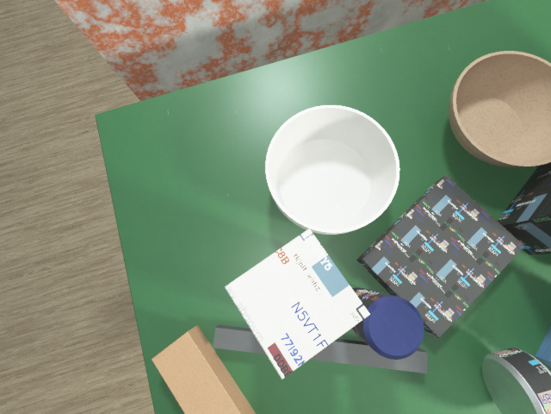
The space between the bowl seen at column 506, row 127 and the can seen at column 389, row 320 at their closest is 0.214 m.
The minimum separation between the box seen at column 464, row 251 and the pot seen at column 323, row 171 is 0.029 m.
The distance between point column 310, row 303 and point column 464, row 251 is 0.281 m.
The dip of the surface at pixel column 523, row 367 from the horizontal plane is 54°.
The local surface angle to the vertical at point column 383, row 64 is 90°.
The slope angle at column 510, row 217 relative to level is 90°.
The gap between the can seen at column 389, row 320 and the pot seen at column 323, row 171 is 0.068 m.
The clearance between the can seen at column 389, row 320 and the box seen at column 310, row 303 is 0.020 m.
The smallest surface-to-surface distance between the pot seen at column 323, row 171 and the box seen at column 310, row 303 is 0.022 m.
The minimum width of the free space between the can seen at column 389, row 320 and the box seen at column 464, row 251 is 0.016 m.
